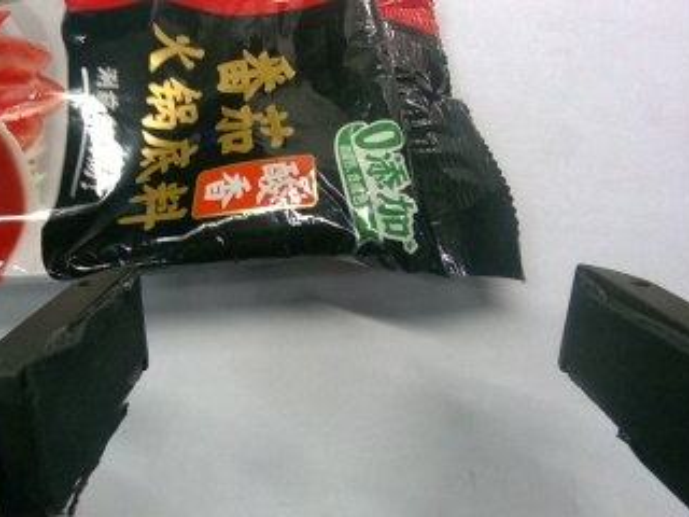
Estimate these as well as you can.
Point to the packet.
(268, 141)
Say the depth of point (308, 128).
Around 13.9 cm.
